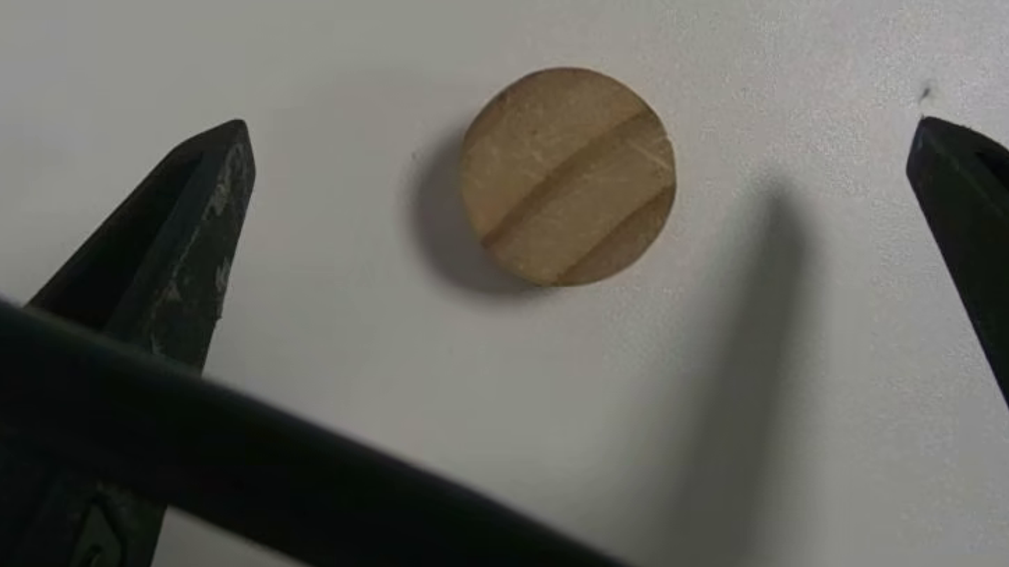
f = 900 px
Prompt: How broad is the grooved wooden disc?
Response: Roughly 3.2 cm.

